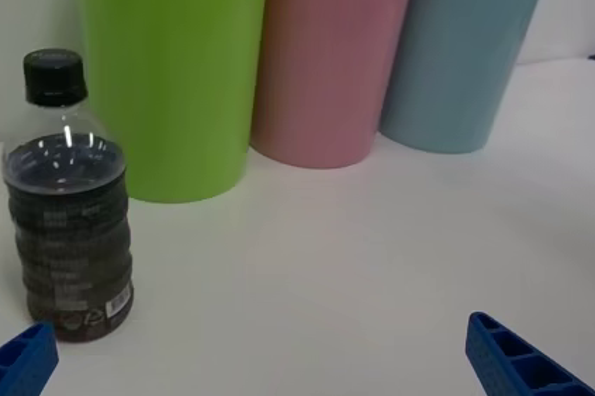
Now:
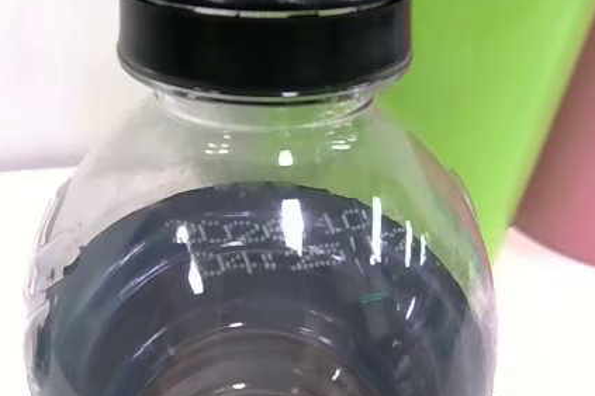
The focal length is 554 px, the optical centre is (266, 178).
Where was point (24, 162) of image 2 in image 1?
out of view
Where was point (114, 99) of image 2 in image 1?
out of view
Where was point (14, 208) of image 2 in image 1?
out of view
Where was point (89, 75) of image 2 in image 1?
out of view
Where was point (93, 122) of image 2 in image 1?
out of view
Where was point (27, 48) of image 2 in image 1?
out of view
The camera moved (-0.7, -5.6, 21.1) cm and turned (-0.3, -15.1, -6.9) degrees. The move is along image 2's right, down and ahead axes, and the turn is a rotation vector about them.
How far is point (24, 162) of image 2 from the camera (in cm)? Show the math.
Same point in image 1: out of view, so can't triangulate
Depth by eye ~ 39.8 cm
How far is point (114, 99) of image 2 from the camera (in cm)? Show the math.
Same point in image 1: out of view, so can't triangulate
Depth by eye ~ 38.5 cm
